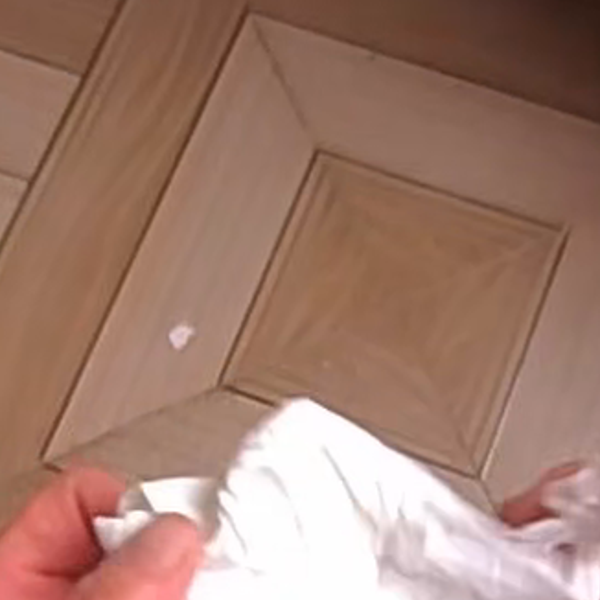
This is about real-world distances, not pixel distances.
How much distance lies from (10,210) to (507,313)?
1.806 feet

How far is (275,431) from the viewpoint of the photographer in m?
0.324

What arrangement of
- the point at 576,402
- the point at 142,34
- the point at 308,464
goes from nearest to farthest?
the point at 308,464, the point at 576,402, the point at 142,34

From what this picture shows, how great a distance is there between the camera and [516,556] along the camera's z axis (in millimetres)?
332

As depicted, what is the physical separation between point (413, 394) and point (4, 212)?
0.488 m

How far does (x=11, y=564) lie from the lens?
0.342 metres

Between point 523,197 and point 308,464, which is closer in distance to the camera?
point 308,464

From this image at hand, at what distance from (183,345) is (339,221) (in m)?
0.215

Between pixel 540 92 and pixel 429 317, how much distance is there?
29.4cm

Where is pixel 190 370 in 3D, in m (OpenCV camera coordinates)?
(-0.115, 0.075, 1.438)

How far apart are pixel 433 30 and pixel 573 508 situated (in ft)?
4.106

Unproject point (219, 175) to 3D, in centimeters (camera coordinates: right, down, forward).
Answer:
(-8.8, -13.7, 149.9)

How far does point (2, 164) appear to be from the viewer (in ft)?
4.976

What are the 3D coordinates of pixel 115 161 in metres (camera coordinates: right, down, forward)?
(-0.204, -0.154, 1.510)

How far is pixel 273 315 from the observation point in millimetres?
1454

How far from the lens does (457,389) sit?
1.420 meters

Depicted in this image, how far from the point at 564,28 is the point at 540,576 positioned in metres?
1.293

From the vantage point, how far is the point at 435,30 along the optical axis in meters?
1.542

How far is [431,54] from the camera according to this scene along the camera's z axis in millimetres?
1536

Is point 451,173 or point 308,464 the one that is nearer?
point 308,464

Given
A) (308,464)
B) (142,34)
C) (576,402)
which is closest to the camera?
(308,464)

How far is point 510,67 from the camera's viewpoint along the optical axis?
1.526m
